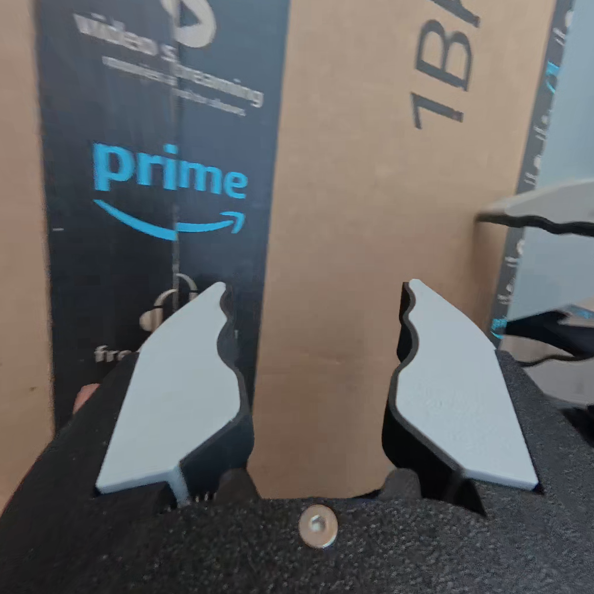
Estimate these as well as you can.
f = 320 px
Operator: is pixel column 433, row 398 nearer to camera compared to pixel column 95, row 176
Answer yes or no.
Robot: Yes.
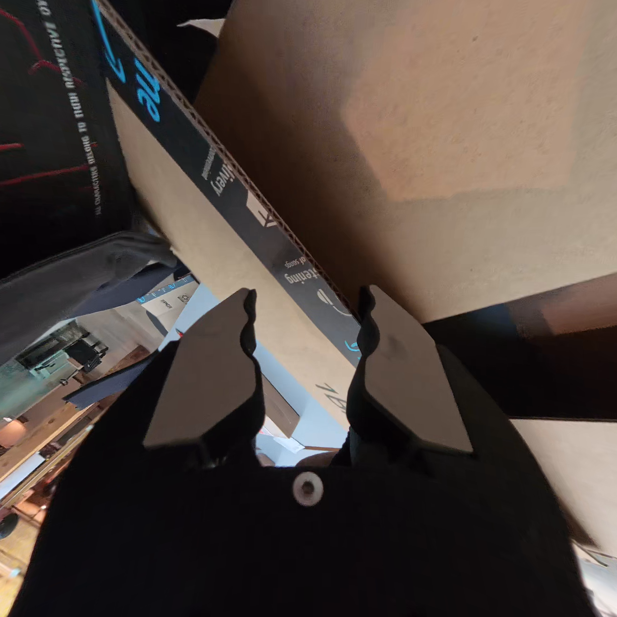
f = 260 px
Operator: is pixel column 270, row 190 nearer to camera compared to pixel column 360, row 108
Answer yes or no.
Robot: No.
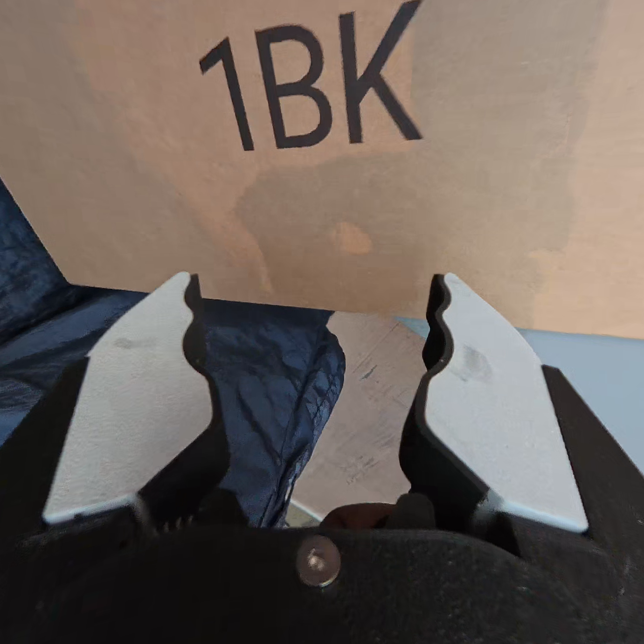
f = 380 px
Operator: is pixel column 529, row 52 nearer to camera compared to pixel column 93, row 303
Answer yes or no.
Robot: Yes.
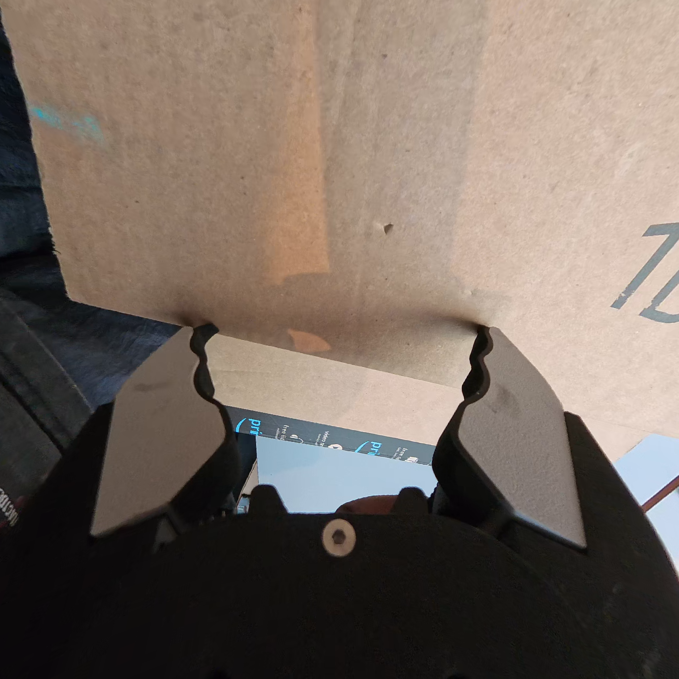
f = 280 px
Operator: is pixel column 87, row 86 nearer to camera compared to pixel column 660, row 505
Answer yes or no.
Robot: Yes.
